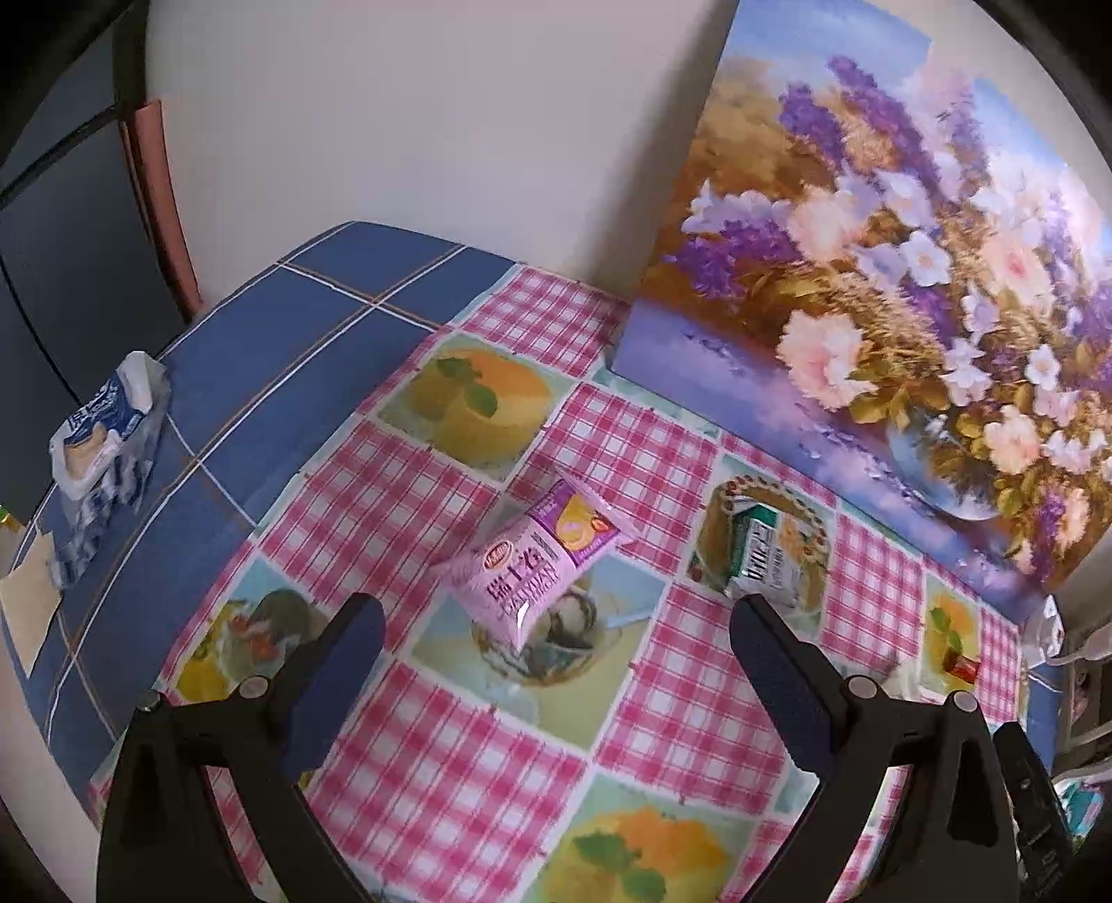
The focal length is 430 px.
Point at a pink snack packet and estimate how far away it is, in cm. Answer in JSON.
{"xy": [507, 578], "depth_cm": 21.7}
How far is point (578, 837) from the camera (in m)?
0.172
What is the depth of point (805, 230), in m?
0.220
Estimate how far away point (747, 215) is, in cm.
23.5
